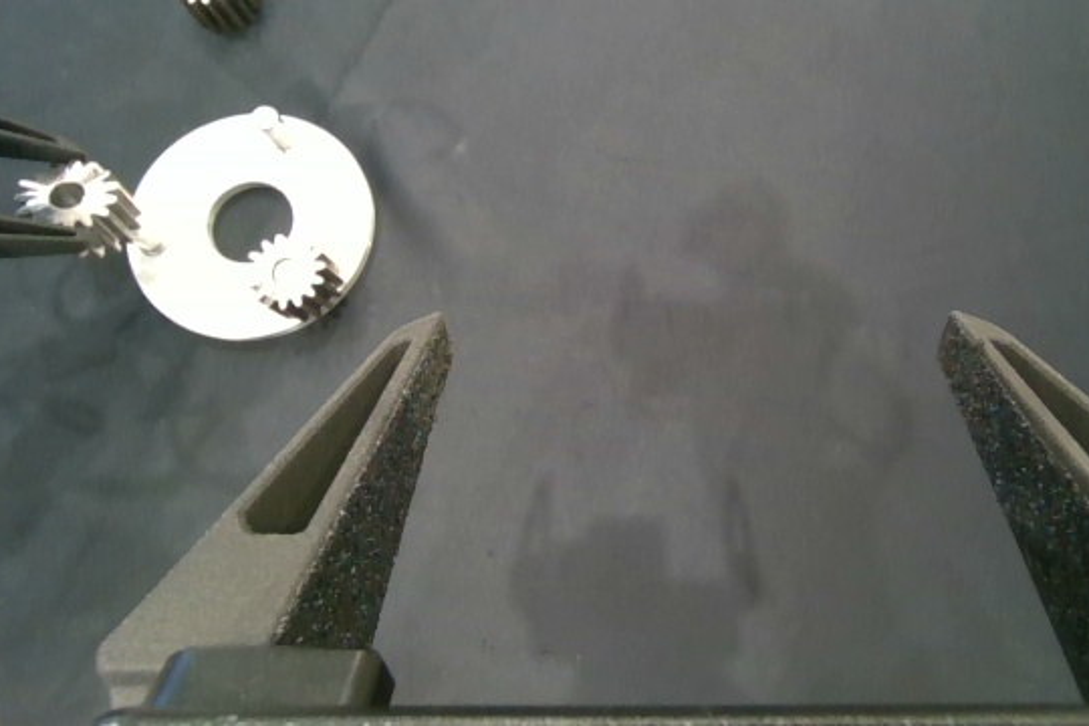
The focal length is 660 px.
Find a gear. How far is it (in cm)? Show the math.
Position in the image: (81, 200)
Opposite edges: (69, 226), (105, 170)
Size in the image = sqrt((105 - 69)**2 + (226 - 170)**2) = 67 px
Physical size ~ 3.4 cm
Distance from the camera = focal length * physical size / size in the image = 660 * 3.4 / 67 = 33.5 cm
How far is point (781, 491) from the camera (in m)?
0.361
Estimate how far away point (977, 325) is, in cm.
11.8
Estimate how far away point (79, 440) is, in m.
0.357
